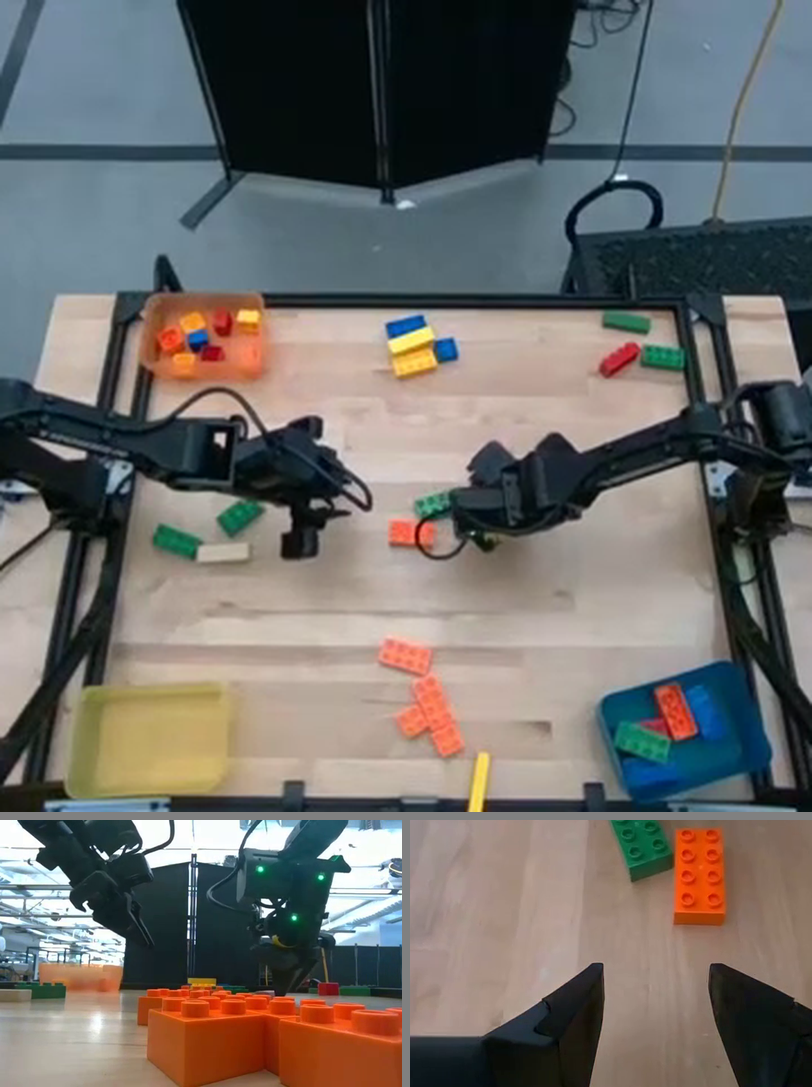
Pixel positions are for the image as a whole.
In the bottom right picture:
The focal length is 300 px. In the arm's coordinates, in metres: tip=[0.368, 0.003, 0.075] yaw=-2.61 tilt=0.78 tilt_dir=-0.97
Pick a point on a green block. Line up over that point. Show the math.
Green block: at (638, 833)
Going straight down, the gripper lands at: (655, 1014)
Gap right in the image ≈ -0.007 m
Gap up in the image ≈ 0.119 m
Image right, in the arm's axes = (cos(yaw), sin(yaw)) = (cos(-2.61), sin(-2.61)) = (-0.862, -0.507)
Image up, in the arm's axes = (-sin(yaw), cos(yaw)) = (0.507, -0.862)
Move = gap right · image right + gap up · image up = -0.007 · (-0.862, -0.507) + 0.119 · (0.507, -0.862) = (0.066, -0.099) m
Target = tip + move = (0.368, 0.003) + (0.066, -0.099) = (0.434, -0.096) m
Length of the move = √(0.066² + (-0.099)²) = 0.119 m
Lined up before moving (within 0.02 m)? 0.119 ≥ 0.02, so no
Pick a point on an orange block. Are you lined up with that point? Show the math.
Orange block: at (700, 874)
Going straight down, the gripper lands at: (655, 1014)
Gap right in the image ≈ 0.033 m
Gap up in the image ≈ 0.083 m
Image right, in the arm's axes = (cos(yaw), sin(yaw)) = (cos(-2.61), sin(-2.61)) = (-0.862, -0.507)
Image up, in the arm's axes = (-sin(yaw), cos(yaw)) = (0.507, -0.862)
Move = gap right · image right + gap up · image up = 0.033 · (-0.862, -0.507) + 0.083 · (0.507, -0.862) = (0.014, -0.088) m
Target = tip + move = (0.368, 0.003) + (0.014, -0.088) = (0.382, -0.085) m
Length of the move = √(0.014² + (-0.088)²) = 0.089 m
Lined up (within 0.02 m)? 0.089 ≥ 0.02, so no
